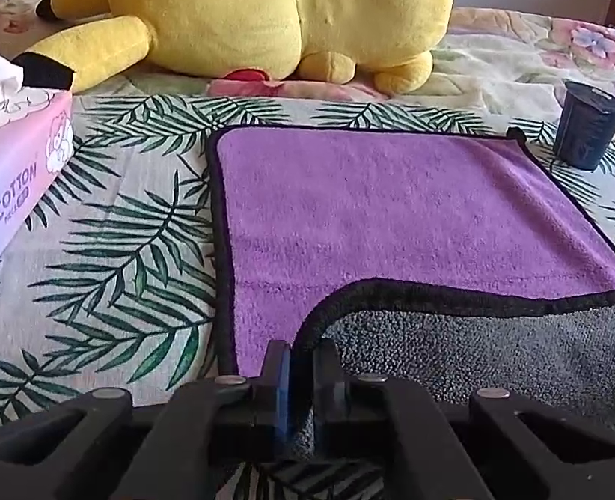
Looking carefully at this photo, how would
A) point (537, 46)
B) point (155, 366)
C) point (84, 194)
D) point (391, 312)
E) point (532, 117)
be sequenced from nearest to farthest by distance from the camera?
point (391, 312) → point (155, 366) → point (84, 194) → point (532, 117) → point (537, 46)

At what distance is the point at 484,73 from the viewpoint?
71.5cm

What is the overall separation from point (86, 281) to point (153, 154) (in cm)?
13.3

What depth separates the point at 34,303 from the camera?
10.12 inches

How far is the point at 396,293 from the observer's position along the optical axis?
0.171 m

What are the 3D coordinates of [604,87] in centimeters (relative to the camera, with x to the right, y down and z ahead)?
(45.8, -24.6, 74.5)

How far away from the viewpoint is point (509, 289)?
12.30 inches

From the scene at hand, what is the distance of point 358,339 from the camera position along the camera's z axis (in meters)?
0.164

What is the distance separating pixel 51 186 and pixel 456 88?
482 millimetres

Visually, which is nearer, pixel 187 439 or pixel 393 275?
pixel 187 439

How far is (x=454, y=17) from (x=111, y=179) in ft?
2.281

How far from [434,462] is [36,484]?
0.179ft

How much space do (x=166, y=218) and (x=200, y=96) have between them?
0.181 meters

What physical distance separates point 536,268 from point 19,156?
1.032 ft

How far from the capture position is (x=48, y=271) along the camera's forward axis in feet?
0.906

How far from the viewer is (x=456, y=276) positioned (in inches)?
12.39

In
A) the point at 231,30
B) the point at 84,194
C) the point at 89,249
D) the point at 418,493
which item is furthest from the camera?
the point at 231,30

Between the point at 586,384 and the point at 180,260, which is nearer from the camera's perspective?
the point at 586,384

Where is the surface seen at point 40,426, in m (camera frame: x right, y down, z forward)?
(-0.043, 0.029, 0.080)

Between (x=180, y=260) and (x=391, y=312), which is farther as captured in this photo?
(x=180, y=260)

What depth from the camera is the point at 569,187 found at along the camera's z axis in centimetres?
43.9

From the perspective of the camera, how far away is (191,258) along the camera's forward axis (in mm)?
301

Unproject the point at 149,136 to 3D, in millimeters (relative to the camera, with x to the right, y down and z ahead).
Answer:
(-119, -84, 400)
